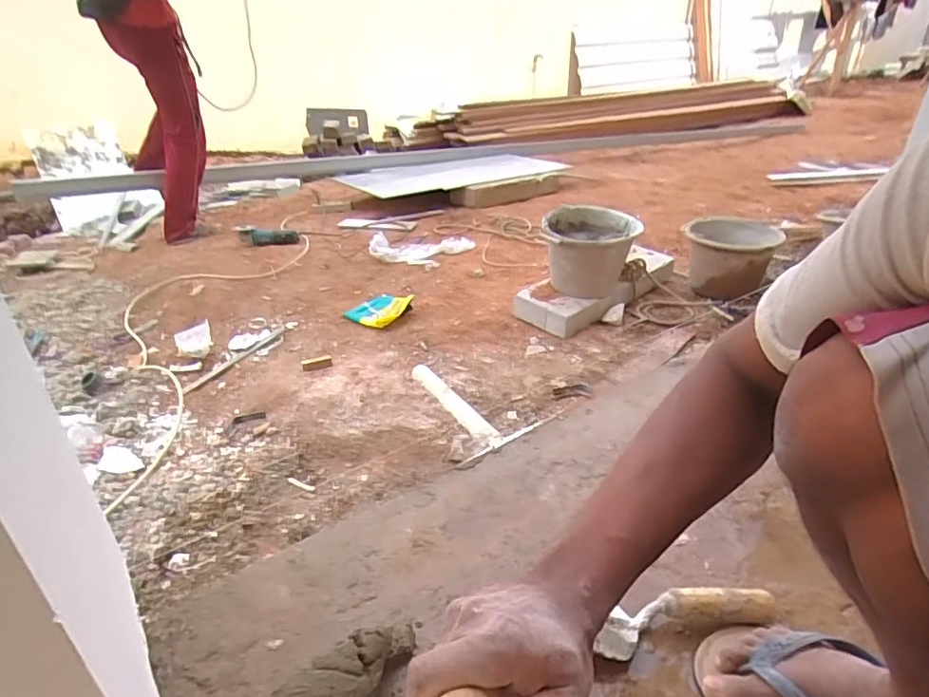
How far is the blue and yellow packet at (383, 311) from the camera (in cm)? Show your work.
Edges: (356, 323), (413, 295)
True size ≈ 19.5 cm
Size in the image = √((413 − 356)² + (323 − 295)²) = 64 px
Focal length ≈ 550 px
Depth = focal length × true size / size in the image = 550 × 19.5 / 64 = 167.6 cm
